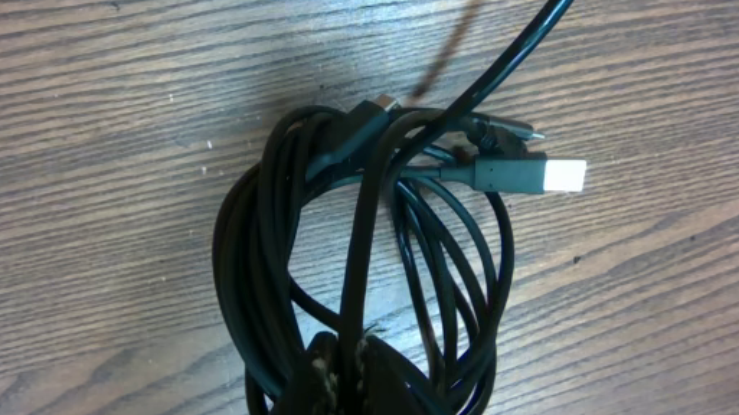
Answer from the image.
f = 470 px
Estimate the distance from the camera to point (3, 386).
0.205 metres
Calculate the distance from point (672, 166) to point (3, 386).
0.315 metres
camera to point (117, 52) distance pls
0.172 metres
Which one is deeper in the image, point (672, 166) or point (212, 39)?
Point (672, 166)
Where along the depth axis is point (23, 275), counting from the camera?
0.192 metres
How much distance separates the camera from point (175, 251)?
0.196 metres
Point (349, 226) — depth?
0.202 metres
